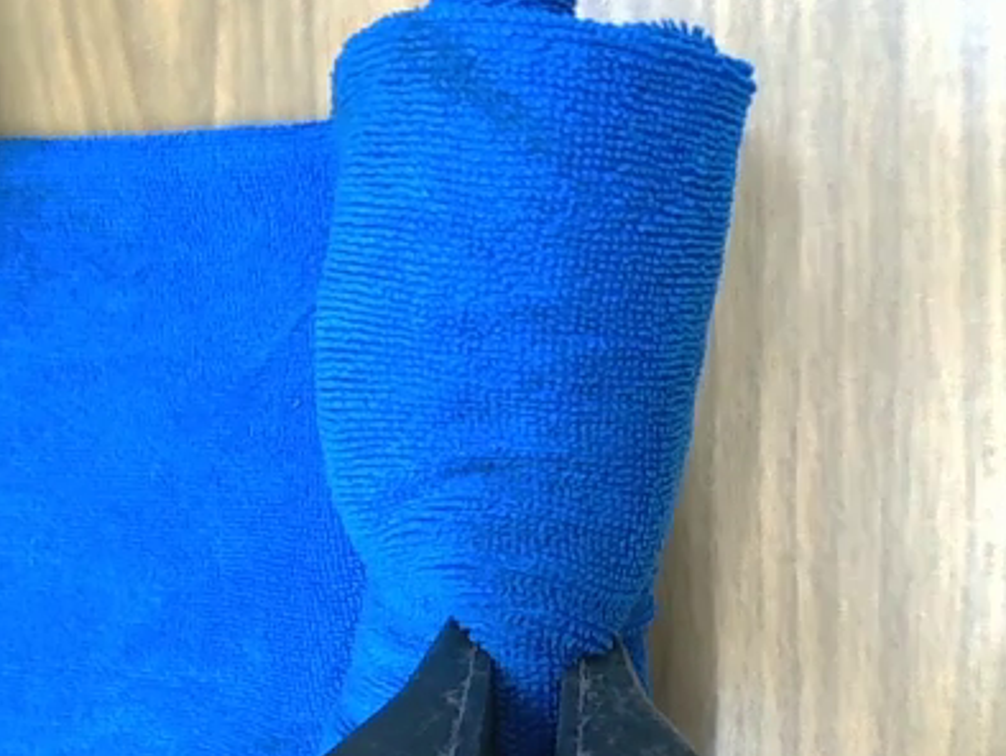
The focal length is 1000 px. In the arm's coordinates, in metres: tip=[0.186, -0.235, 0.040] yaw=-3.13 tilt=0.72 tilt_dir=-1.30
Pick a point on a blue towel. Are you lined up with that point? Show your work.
Blue towel: at (149, 432)
Spot straight below the gripper: (579, 586)
Gap right in the image ≈ -0.079 m
Gap up in the image ≈ 0.026 m
Image right, in the arm's axes = (cos(yaw), sin(yaw)) = (cos(-3.13), sin(-3.13)) = (-1.000, -0.012)
Image up, in the arm's axes = (-sin(yaw), cos(yaw)) = (0.012, -1.000)
Move = gap right × image right + gap up × image up = -0.079 × (-1.000, -0.012) + 0.026 × (0.012, -1.000) = (0.079, -0.025) m
Target = tip + move = (0.186, -0.235) + (0.079, -0.025) = (0.265, -0.260) m
Distance to move = √(0.079² + (-0.025)²) = 0.083 m
Lined up (within 0.02 m)? 0.083 ≥ 0.02, so no
